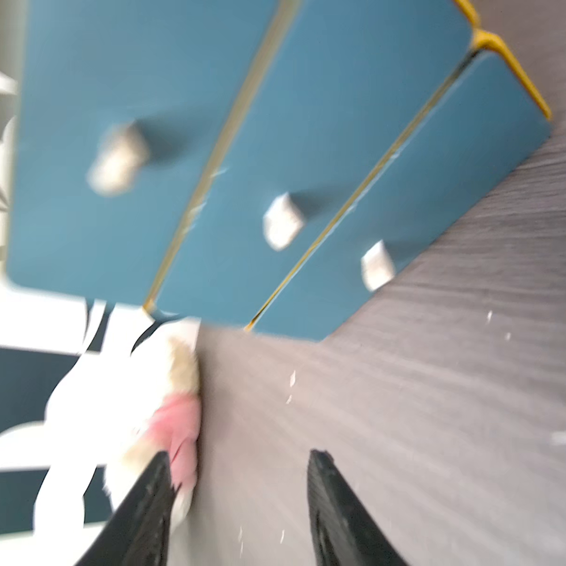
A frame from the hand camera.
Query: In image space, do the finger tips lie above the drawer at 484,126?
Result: No.
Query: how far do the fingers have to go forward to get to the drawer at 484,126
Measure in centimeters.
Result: Around 10.0 cm to go.
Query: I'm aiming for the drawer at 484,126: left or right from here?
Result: I'm going with right.
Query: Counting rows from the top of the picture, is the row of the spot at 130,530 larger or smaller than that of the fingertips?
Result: The row number is larger for the spot at 130,530.
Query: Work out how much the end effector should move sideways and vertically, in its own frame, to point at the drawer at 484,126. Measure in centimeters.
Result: The gripper should go 10.8 cm to the right and 8.4 cm up.
